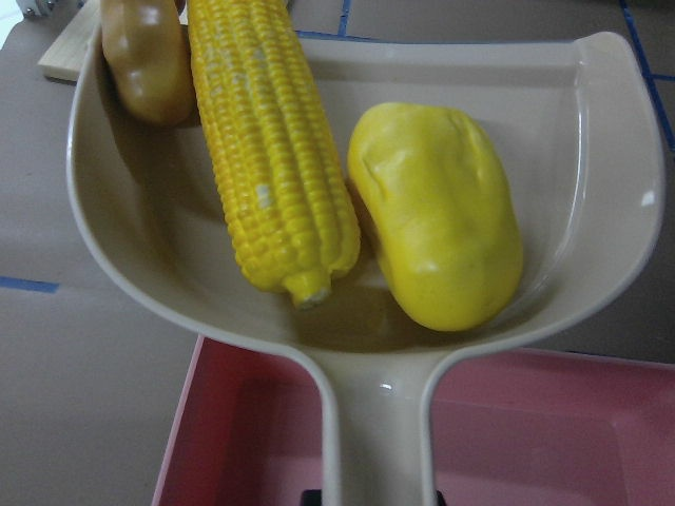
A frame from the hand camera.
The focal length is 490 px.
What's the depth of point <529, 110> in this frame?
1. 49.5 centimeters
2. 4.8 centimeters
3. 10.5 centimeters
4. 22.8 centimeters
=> 4. 22.8 centimeters
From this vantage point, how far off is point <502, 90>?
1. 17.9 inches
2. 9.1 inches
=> 2. 9.1 inches
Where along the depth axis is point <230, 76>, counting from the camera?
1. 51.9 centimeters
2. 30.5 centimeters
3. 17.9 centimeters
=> 3. 17.9 centimeters
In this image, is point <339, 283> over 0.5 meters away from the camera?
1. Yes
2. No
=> 2. No
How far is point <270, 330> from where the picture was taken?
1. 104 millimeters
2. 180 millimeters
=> 2. 180 millimeters
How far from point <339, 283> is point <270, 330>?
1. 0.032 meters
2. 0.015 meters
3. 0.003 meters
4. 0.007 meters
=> 1. 0.032 meters
